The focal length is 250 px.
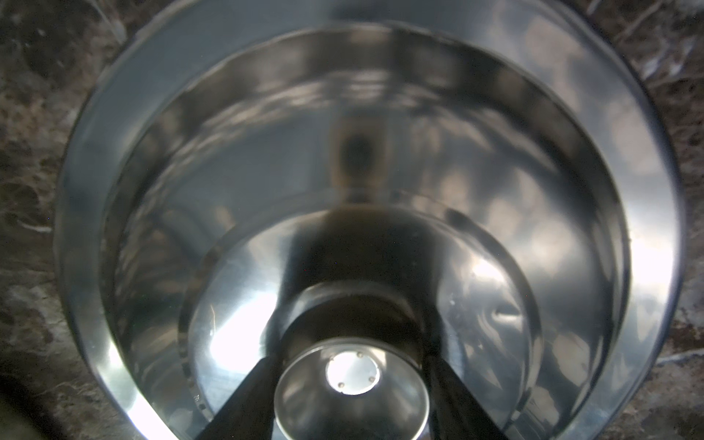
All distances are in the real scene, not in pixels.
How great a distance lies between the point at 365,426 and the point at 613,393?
0.387 ft

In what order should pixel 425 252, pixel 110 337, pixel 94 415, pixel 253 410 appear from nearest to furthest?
pixel 253 410 → pixel 425 252 → pixel 110 337 → pixel 94 415

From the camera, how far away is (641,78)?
7.8 cm

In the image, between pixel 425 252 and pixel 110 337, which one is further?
pixel 110 337

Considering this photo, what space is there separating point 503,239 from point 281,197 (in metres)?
0.088

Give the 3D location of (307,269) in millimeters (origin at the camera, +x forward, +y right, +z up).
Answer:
(99, -17, -16)

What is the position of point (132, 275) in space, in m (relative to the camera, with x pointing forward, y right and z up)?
(0.107, -0.094, -0.020)

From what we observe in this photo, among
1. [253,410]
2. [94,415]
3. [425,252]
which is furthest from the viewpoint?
[94,415]

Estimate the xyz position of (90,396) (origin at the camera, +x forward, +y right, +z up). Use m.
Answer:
(0.133, -0.140, -0.086)

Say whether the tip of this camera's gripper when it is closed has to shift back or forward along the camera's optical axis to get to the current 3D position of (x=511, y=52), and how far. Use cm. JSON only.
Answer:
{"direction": "back", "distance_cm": 1.8}

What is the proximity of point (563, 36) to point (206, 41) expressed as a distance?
0.111m

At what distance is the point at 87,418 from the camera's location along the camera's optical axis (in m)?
0.138

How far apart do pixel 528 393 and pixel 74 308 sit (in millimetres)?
209

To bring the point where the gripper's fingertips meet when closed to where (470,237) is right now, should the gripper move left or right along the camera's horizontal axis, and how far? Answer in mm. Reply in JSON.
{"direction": "right", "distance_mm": 46}

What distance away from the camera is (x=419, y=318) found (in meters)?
0.101

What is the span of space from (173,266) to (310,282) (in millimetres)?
59

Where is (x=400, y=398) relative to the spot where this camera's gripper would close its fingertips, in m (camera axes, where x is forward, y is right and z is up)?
(0.003, 0.020, -0.014)

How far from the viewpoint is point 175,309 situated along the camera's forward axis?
0.358 ft

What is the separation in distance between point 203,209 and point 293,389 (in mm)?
73

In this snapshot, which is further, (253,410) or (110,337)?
(110,337)

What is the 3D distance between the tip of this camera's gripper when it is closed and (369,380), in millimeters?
13

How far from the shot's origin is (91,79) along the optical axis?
0.275ft

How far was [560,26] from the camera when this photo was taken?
0.242 feet

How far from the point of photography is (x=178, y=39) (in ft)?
0.260

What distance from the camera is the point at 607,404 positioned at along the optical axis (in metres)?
0.117

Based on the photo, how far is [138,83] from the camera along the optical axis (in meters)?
0.084

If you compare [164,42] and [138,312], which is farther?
[138,312]
